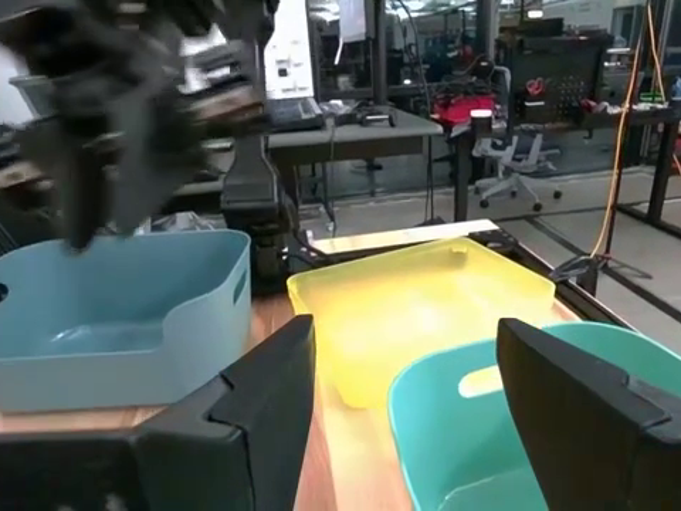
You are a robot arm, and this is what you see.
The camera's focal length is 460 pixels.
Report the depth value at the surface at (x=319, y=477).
0.366 meters
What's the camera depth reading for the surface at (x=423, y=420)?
0.295 meters
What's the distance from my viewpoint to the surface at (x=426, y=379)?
0.293 meters
